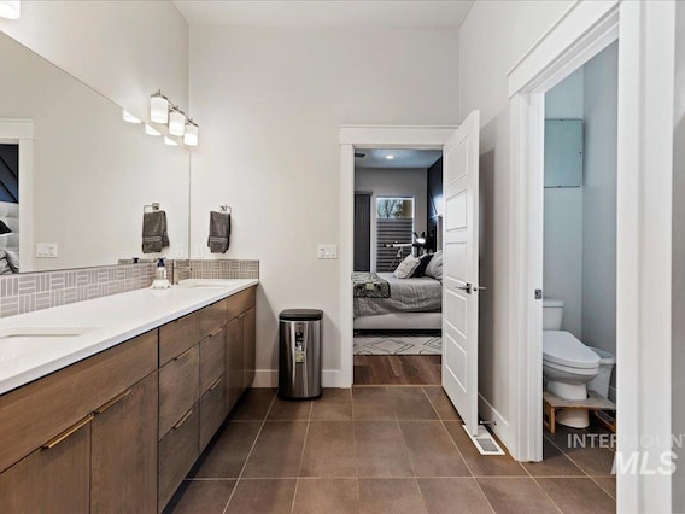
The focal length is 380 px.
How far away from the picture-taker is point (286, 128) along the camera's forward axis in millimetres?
3203

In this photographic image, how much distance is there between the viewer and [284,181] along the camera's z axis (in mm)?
3207

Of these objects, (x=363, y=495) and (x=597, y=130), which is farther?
(x=597, y=130)

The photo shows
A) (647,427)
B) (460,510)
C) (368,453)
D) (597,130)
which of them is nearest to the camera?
(647,427)

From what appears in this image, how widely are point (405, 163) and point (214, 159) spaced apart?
15.2 ft

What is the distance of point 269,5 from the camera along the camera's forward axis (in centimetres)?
289

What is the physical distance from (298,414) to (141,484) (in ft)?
4.72

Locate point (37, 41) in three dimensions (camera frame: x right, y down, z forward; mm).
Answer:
(-1341, -948, 1681)

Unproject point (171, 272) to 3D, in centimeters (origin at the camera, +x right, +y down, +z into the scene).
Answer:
(-134, 12, 298)

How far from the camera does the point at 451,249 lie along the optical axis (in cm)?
284

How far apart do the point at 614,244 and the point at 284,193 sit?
2.54 metres

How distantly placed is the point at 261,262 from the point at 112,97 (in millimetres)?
1542

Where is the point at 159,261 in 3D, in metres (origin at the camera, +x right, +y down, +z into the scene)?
(-1.25, 0.03, 2.60)

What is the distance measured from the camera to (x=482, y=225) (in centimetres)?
271

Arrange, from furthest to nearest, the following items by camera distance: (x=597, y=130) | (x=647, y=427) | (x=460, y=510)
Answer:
(x=597, y=130) → (x=460, y=510) → (x=647, y=427)

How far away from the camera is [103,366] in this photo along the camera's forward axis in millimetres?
1127

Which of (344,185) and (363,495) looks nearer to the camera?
(363,495)

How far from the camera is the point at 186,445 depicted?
174 centimetres

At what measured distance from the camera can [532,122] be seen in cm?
208

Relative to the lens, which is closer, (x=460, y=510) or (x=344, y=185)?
(x=460, y=510)

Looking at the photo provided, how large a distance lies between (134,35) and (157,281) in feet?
5.20

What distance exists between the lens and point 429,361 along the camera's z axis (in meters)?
3.90

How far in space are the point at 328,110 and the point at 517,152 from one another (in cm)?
169
